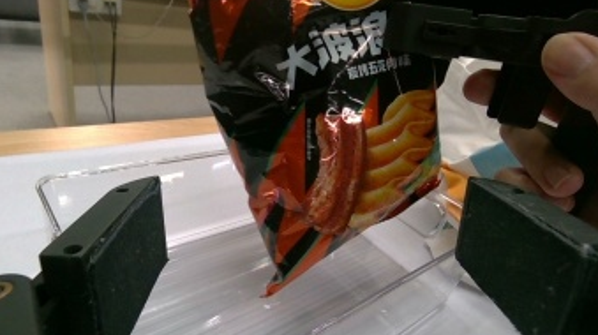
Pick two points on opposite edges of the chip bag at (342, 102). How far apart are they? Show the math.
True span ≈ 12.3 cm
Edges: (225, 138), (433, 75)
Apparent span = √((433 - 225)² + (138 - 75)²) = 217 px
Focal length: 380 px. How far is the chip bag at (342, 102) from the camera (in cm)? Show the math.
Depth = focal length · true span / apparent span = 380 · 12.3 / 217 = 21.5 cm
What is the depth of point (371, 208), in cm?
21.6
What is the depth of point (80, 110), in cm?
165.5
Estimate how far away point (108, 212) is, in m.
0.08
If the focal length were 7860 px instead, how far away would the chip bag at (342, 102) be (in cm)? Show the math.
Depth = focal length · true span / apparent span = 7860 · 12.3 / 217 = 445.5 cm
